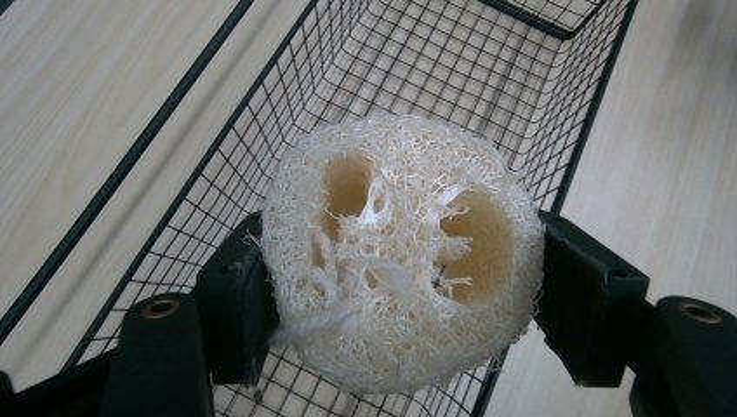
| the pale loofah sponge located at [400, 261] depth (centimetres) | 7 |
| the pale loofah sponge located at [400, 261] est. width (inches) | 2 |
